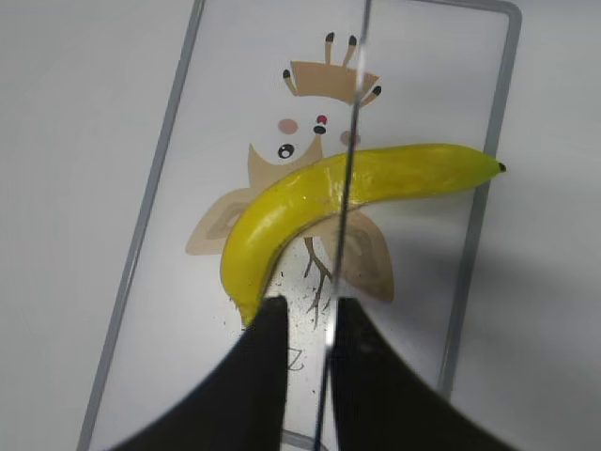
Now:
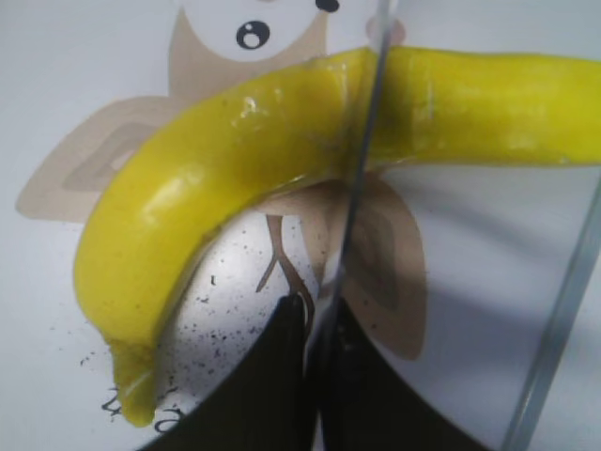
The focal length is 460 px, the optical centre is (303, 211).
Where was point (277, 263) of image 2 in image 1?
[312, 261]
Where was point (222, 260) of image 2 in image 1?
[285, 263]
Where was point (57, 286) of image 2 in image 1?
[208, 286]
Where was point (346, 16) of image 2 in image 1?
[329, 135]
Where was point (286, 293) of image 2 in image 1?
[319, 276]
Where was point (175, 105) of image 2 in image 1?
[253, 191]
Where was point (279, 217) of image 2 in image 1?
[310, 238]
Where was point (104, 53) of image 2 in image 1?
[218, 171]
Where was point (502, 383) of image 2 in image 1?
[440, 310]
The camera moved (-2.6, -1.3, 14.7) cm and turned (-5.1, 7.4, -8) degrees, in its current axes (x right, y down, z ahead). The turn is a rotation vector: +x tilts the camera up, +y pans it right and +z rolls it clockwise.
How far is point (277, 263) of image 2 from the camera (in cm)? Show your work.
In image 1: (312, 261)
Lens distortion: small
With the camera's turn undone = (312, 261) rotated by (5.1, -7.4, 8) degrees = (248, 217)
Disparity in y = 217 - 263 = -46 px
Pixels from centre = 217 - 211 = 6 px
Depth = (focal length * move down - pixels from centre * move ahead) / disparity = (460 * (-1.3) - 6 * 14.7) / (-46) = (-598 - 88.2) / (-46) = -686.2 / (-46) = 14.9 cm
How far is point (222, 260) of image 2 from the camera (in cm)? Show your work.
In image 1: (285, 263)
Lens distortion: small
With the camera's turn undone = (285, 263) rotated by (5.1, -7.4, 8) degrees = (221, 215)
Disparity in y = 215 - 260 = -45 px
Pixels from centre = 215 - 211 = 4 px
Depth = (focal length * move down - pixels from centre * move ahead) / disparity = (460 * (-1.3) - 4 * 14.7) / (-45) = (-598 - 58.8) / (-45) = -656.8 / (-45) = 14.6 cm
